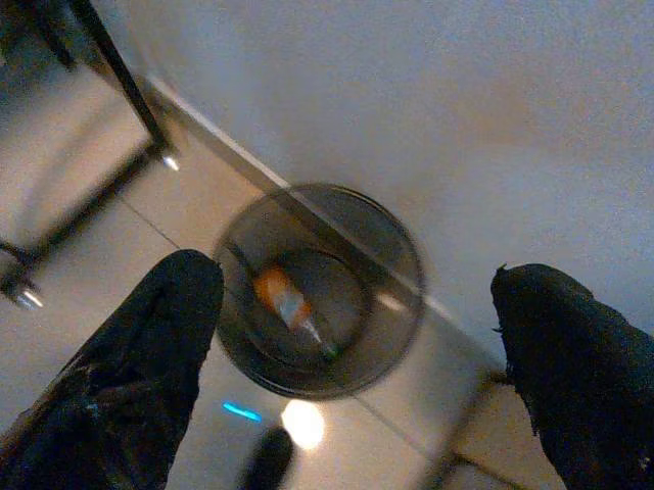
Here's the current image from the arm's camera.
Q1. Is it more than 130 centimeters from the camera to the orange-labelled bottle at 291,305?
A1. no

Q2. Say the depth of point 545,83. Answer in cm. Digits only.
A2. 24.6

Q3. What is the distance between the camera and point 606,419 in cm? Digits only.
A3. 6.3

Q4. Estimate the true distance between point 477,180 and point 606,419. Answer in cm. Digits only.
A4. 31.0

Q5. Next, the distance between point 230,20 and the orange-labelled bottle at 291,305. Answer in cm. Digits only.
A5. 44.7

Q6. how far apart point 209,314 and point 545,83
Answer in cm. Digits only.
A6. 24.7

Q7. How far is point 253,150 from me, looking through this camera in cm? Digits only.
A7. 69.0

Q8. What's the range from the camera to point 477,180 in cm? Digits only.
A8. 35.0

